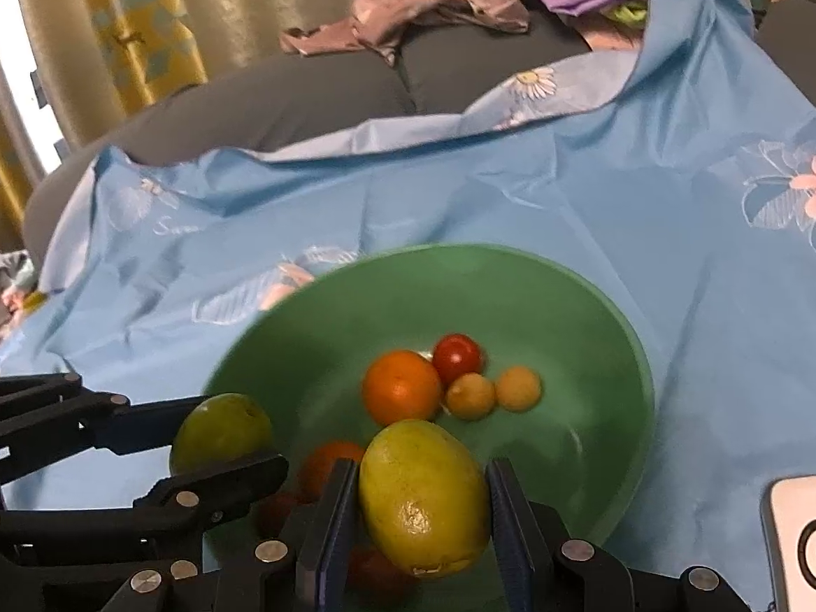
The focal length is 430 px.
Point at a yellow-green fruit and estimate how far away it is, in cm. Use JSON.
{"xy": [424, 489], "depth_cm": 10.0}
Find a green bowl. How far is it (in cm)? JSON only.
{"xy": [579, 448], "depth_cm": 20.5}
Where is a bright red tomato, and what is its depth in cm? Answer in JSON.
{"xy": [459, 357], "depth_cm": 24.9}
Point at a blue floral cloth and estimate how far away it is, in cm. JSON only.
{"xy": [719, 205], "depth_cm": 36.6}
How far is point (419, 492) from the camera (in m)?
0.100
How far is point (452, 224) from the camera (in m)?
0.381
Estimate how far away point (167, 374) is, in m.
0.329
